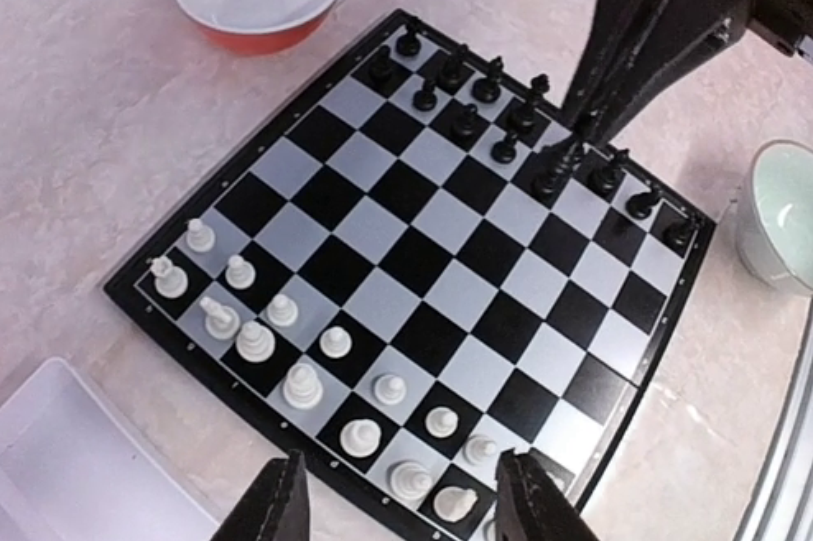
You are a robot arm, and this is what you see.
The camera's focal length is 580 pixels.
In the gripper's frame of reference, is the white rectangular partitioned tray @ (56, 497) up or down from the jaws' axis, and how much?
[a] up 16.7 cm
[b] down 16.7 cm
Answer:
[b] down 16.7 cm
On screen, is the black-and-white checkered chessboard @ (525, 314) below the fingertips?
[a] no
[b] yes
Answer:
[a] no
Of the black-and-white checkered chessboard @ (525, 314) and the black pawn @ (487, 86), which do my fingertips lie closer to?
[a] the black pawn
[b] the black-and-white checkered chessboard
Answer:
[b] the black-and-white checkered chessboard
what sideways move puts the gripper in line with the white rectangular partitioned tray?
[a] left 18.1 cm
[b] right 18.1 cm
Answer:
[a] left 18.1 cm
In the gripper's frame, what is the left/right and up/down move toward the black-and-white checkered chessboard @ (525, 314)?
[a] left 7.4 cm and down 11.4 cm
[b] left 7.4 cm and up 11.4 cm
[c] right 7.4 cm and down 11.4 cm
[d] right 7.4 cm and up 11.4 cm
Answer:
[c] right 7.4 cm and down 11.4 cm
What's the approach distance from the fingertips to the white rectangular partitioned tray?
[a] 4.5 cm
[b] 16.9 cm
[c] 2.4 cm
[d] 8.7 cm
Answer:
[d] 8.7 cm
